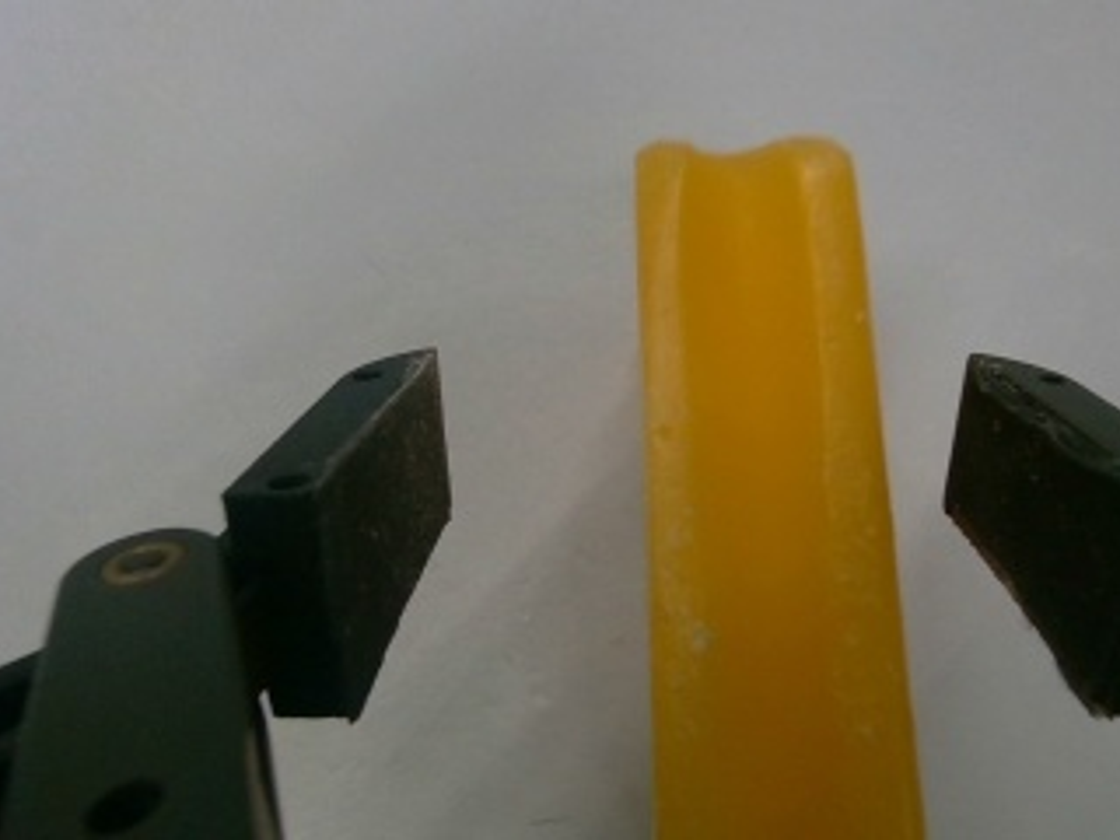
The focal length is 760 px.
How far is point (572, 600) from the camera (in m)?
0.152
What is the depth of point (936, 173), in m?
0.172
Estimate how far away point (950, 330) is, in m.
0.163
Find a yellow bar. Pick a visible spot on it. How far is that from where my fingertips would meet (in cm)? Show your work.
Where the fingertips would meet: at (684, 387), depth ≈ 10.8 cm
Yellow bar: at (778, 631), depth ≈ 8.4 cm
Ahead = object depth - fingertip depth = 8.4 - 10.8 = -2.4 cm
Right of the fingertips ≈ 0.9 cm
Down from the fingertips ≈ 2.8 cm
Total distance = √(ahead² + right² + down²) = √((-2.4)² + 0.9² + 2.8²) = 3.8 cm
